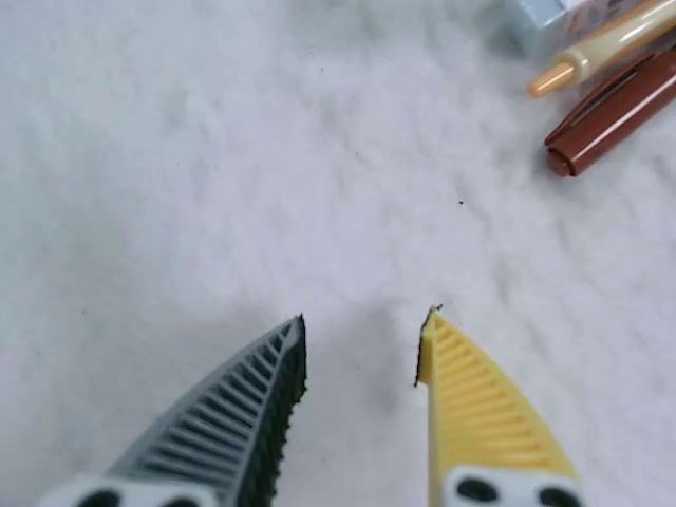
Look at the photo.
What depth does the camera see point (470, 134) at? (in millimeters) 158
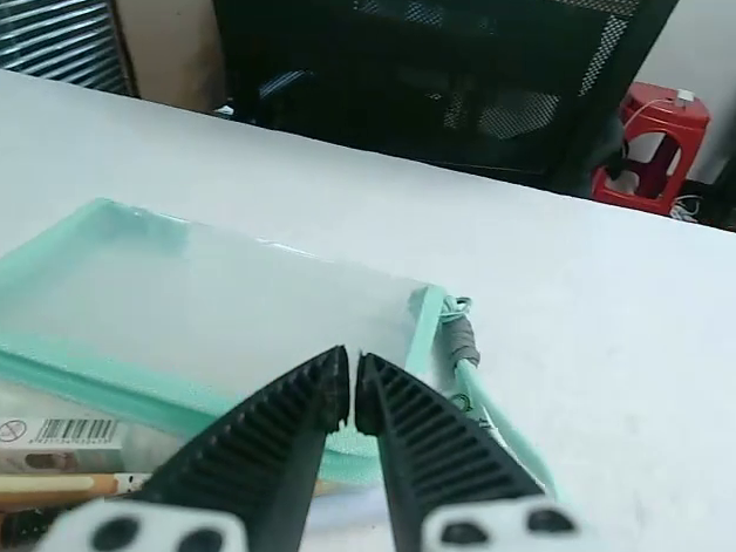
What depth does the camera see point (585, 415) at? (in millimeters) 257
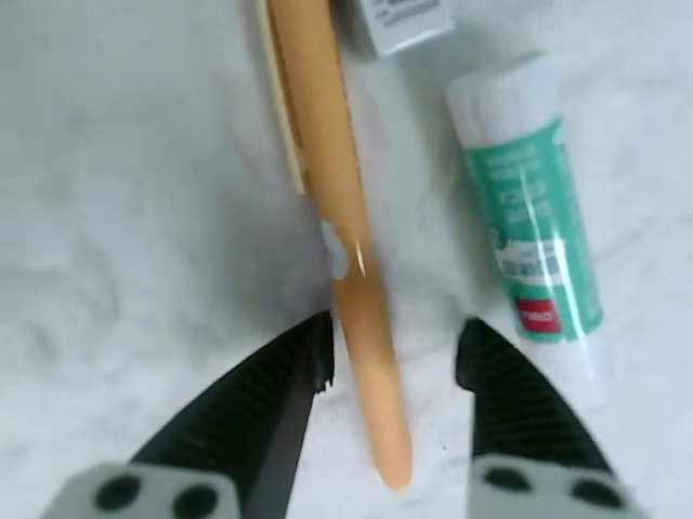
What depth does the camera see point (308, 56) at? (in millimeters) 108
